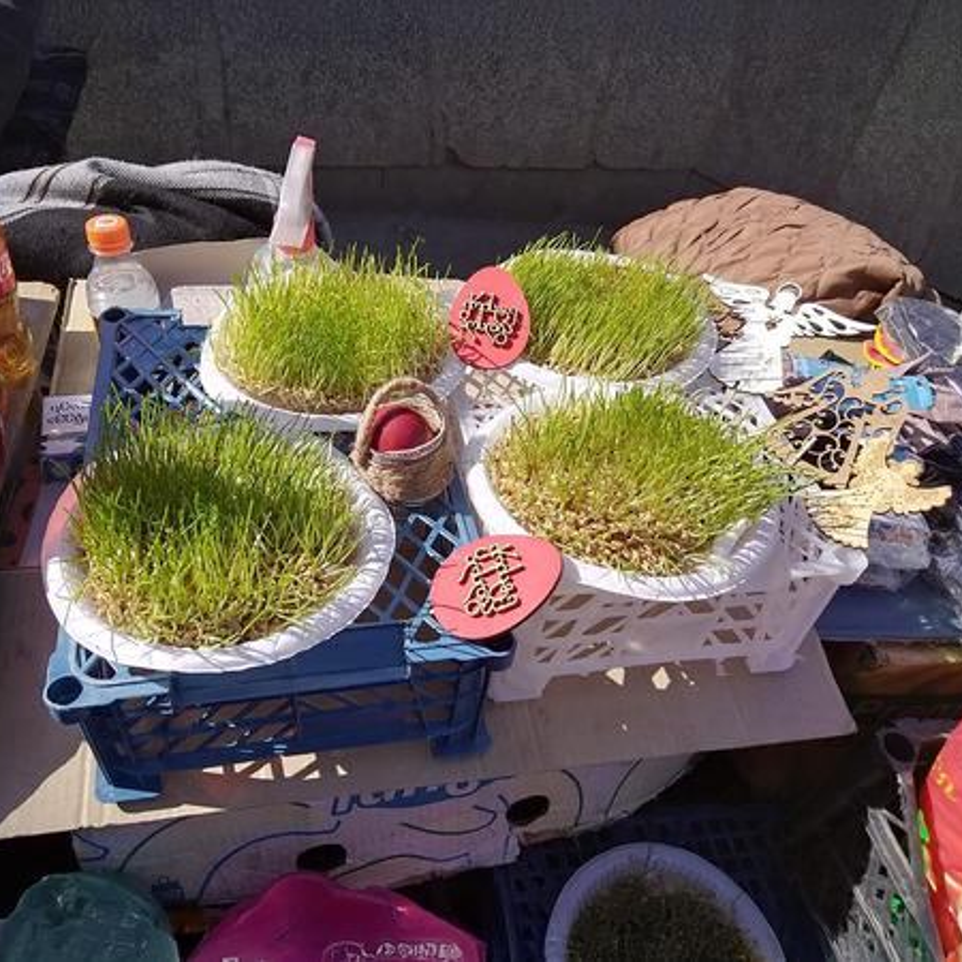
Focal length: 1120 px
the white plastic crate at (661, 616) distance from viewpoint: 27 inches.
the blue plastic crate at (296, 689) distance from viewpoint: 24 inches.
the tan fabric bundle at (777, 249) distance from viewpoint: 49 inches.
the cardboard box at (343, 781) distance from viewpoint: 27 inches.
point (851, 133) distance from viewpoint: 62 inches.
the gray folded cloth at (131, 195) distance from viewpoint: 43 inches.
